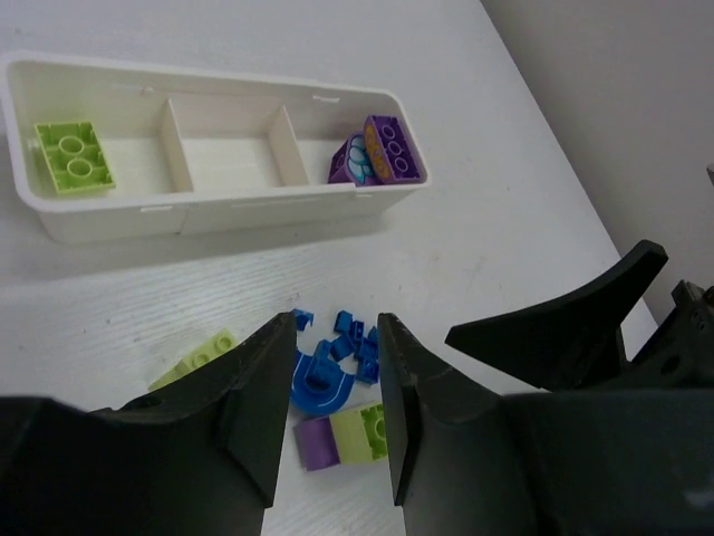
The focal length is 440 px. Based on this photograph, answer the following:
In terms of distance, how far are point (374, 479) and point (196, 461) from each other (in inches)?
11.27

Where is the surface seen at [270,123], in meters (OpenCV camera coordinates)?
(-0.073, -0.123, 0.356)

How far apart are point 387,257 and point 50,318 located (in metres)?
0.255

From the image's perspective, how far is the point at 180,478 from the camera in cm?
5.6

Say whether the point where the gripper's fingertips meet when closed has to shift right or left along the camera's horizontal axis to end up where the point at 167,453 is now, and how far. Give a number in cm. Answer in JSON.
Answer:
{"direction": "left", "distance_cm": 1.6}

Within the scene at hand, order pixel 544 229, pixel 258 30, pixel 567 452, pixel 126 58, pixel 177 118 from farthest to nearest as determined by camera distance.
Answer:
1. pixel 544 229
2. pixel 258 30
3. pixel 126 58
4. pixel 177 118
5. pixel 567 452

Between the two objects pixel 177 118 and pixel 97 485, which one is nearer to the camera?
pixel 97 485

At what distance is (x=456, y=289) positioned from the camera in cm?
42.8

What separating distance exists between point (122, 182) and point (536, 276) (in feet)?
1.397

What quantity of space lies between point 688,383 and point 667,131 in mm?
582

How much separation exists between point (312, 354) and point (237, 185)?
0.142 m

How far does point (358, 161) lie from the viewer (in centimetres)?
37.2

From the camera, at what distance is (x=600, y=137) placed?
639mm

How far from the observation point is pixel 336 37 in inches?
18.65

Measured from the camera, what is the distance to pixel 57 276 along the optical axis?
0.847ft

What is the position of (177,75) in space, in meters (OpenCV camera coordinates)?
(-0.117, -0.128, 0.279)

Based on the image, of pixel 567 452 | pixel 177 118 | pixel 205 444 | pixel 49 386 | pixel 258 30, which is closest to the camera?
pixel 567 452

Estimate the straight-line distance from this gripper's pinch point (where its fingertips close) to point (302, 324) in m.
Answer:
0.179

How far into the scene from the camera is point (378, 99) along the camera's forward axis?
385 millimetres

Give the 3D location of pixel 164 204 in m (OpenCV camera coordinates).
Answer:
(-0.111, -0.039, 0.247)

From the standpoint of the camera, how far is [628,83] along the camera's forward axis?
596 millimetres

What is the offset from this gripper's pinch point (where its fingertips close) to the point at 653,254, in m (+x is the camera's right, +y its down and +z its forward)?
(0.151, -0.026, 0.064)

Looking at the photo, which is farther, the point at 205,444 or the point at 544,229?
the point at 544,229

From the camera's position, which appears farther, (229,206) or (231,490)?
(229,206)

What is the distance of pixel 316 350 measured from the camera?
1.071 feet

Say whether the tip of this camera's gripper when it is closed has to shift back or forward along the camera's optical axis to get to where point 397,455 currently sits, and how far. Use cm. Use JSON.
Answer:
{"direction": "back", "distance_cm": 5.2}

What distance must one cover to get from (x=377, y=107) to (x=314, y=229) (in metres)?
0.128
